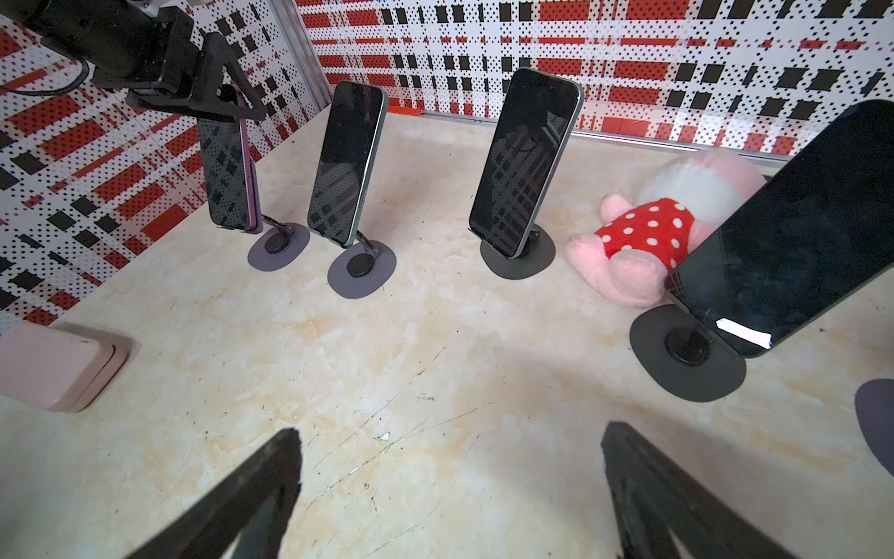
If this photo were mirrored horizontally, on which side of the dark phone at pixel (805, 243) would the gripper appear, right or left? Right
After a horizontal flip of the picture, would the fuzzy pink plush toy sit further to the right or left than the dark phone? Right
If this photo were printed across a two-page spread, which page would the fuzzy pink plush toy be on, left or right? Right
